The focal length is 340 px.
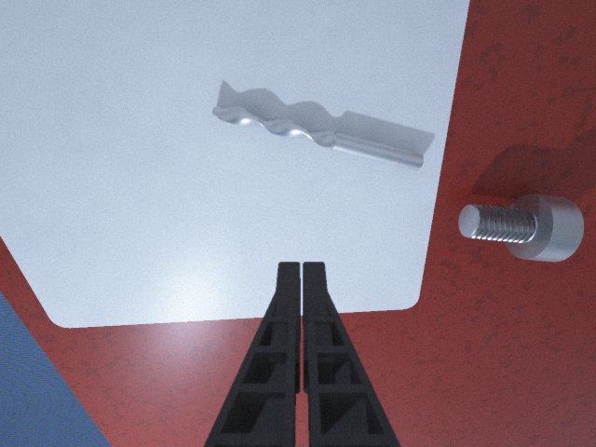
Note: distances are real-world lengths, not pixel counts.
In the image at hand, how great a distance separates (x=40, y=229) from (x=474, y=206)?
0.261 metres

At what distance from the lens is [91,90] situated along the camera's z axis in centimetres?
17.0

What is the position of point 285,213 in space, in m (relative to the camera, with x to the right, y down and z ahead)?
(-0.008, -0.006, 0.208)

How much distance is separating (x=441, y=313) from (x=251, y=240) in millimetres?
156

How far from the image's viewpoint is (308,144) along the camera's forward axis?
7.35 inches

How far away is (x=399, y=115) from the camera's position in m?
0.180

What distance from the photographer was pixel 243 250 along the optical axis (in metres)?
0.222

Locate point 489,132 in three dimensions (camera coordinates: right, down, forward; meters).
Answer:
(0.106, -0.050, 0.186)

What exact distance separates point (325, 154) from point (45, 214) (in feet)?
0.571

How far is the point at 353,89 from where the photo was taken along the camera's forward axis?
6.80 inches

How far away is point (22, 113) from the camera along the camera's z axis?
17.5 centimetres

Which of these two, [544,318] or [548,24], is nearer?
[548,24]

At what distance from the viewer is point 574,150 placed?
0.192m

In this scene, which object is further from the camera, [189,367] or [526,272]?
[189,367]

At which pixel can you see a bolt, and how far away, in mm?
[528,226], 186 mm

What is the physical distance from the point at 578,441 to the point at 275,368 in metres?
0.454

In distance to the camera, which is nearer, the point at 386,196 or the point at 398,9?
the point at 398,9

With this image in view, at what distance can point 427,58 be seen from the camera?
0.166m
